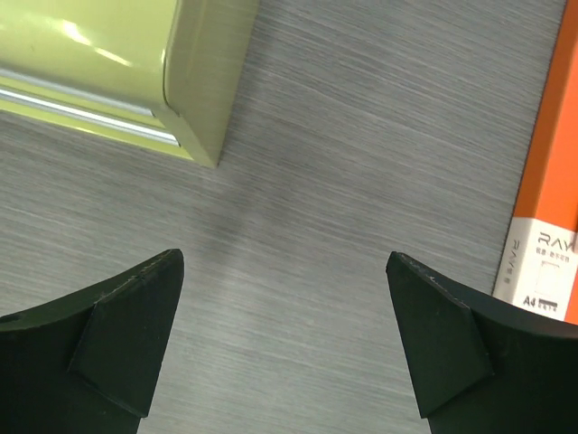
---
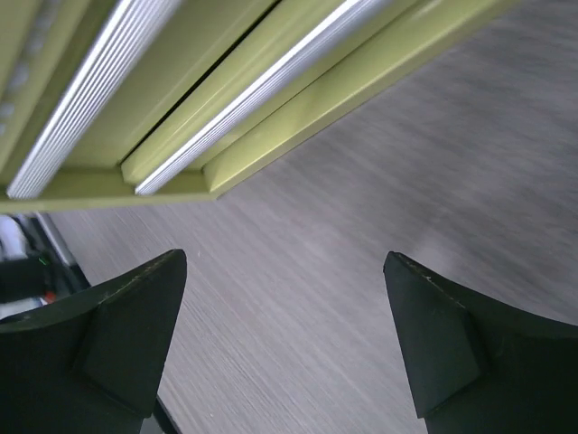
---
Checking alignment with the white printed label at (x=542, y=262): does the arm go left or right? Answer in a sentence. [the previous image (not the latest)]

Measured against the claw, the white printed label at (x=542, y=262) lies right.

